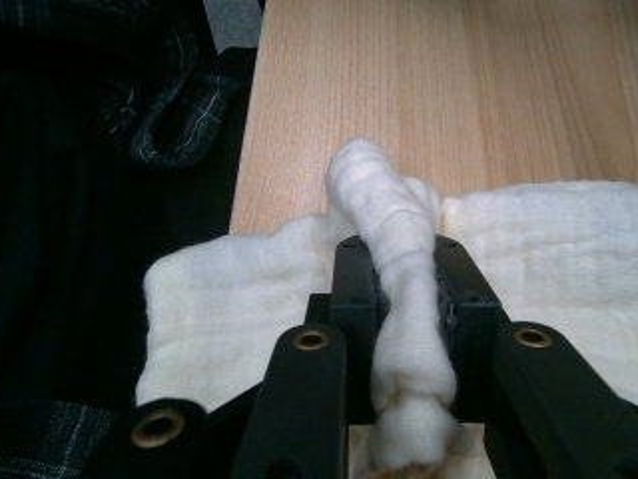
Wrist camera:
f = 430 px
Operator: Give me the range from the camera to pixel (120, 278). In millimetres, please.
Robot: 214 mm, roughly.
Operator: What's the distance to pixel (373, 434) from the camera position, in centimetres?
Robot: Somewhere near 7.4 cm.
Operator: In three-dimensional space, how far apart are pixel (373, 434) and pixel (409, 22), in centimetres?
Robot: About 15.4 cm, straight-line.
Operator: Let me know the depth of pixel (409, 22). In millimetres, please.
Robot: 168 mm.
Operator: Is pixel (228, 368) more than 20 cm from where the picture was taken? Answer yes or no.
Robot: No.
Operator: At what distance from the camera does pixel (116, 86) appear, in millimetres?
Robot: 253 mm or so.
